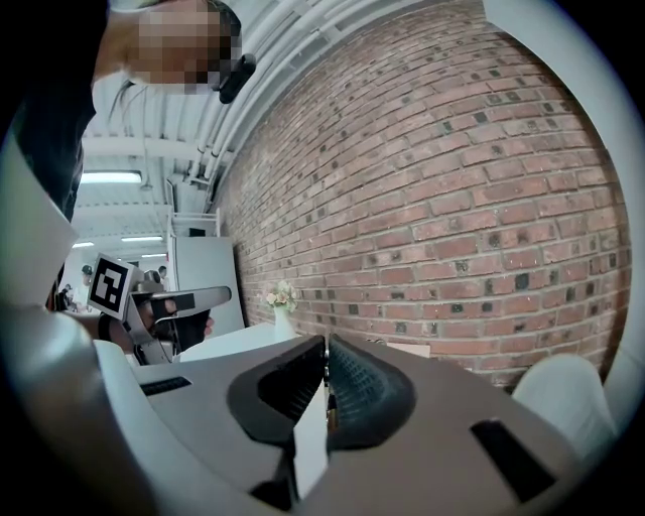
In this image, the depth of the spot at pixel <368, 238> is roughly 0.525 m.
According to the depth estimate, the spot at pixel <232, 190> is 1.579 m from the camera.
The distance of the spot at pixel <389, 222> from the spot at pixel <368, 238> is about 0.093 m.
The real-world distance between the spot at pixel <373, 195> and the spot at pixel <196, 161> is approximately 2.199 m.
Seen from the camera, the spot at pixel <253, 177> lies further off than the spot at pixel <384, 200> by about 0.679 m.
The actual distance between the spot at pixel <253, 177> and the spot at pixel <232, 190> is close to 0.660 m.
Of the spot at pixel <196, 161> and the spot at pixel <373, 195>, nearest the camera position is the spot at pixel <373, 195>.
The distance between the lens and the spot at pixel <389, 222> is 0.471 m.
